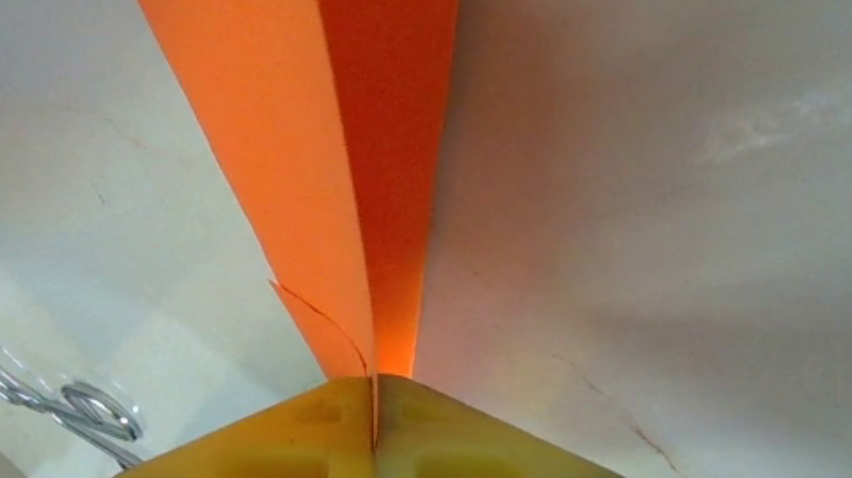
- sideways move needed to align with the clip near 39,395? Reply in plain English.
- Just about 7.9 inches left.
- How much further along its pointing direction must the tool tip go to reach the level of the clip near 39,395? Reply in plain English.
- Around 9.6 inches forward.
